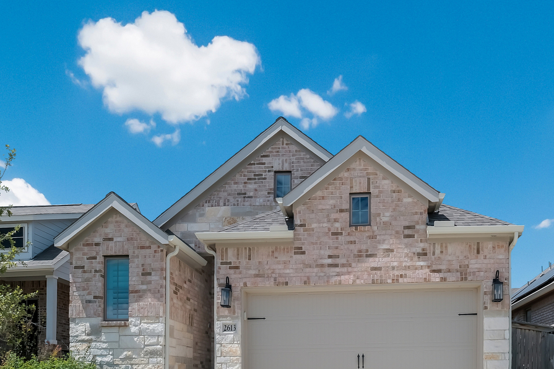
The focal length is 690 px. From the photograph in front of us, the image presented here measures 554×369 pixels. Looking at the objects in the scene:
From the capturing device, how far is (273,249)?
13807 mm

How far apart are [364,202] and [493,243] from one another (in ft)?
8.67

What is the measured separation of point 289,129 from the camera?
18.2 m

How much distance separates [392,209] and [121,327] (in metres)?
6.13

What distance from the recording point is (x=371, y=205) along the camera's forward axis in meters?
13.5

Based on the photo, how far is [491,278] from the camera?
1310 cm

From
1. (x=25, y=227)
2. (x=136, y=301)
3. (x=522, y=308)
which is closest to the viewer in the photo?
(x=136, y=301)

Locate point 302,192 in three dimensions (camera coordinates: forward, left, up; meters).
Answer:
(13.80, -0.54, -0.16)

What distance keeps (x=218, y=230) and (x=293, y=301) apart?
4.60 m

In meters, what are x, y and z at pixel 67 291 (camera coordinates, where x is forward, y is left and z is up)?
(20.89, 6.07, -3.12)

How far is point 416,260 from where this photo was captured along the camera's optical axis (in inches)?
524

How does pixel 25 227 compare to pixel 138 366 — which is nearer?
pixel 138 366

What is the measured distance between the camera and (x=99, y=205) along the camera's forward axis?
49.9ft

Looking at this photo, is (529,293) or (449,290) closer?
(449,290)

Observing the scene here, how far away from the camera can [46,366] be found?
491 inches

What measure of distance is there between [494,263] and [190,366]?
7.41 m

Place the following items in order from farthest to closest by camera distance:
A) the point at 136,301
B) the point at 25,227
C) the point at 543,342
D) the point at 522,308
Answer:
the point at 522,308 → the point at 25,227 → the point at 136,301 → the point at 543,342

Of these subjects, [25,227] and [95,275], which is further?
[25,227]

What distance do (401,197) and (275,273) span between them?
2.92 meters

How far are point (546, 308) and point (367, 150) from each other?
1194cm

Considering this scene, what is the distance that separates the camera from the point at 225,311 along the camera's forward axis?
13.8 metres

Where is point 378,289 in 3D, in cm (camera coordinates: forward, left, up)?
(1368, -203, -209)

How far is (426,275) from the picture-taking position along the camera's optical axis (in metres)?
13.3
